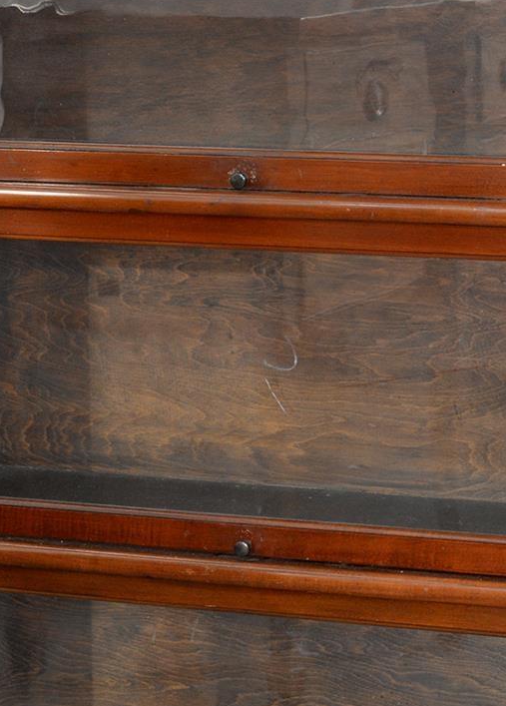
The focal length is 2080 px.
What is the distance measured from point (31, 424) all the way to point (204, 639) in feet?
1.12

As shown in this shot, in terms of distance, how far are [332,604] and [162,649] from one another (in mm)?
287

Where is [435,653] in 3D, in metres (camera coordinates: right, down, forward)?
(0.22, 0.35, 2.43)

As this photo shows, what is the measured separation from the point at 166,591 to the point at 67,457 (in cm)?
24

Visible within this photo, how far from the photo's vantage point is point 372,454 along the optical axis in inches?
96.2

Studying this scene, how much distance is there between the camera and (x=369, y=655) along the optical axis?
2475 millimetres

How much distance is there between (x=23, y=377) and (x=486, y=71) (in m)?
0.70

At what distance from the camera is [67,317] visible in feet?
8.34

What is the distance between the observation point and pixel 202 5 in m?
2.37

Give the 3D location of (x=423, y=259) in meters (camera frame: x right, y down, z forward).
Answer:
(0.19, -0.11, 2.34)

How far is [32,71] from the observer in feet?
8.00

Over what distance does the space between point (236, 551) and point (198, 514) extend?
0.21ft

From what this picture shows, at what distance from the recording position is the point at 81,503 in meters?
2.47

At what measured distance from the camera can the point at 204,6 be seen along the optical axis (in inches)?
93.2

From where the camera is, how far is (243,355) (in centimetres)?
247

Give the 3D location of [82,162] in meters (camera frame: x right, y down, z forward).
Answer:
(-0.19, -0.22, 2.38)

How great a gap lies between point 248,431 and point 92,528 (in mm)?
220

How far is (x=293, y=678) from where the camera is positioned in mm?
2506
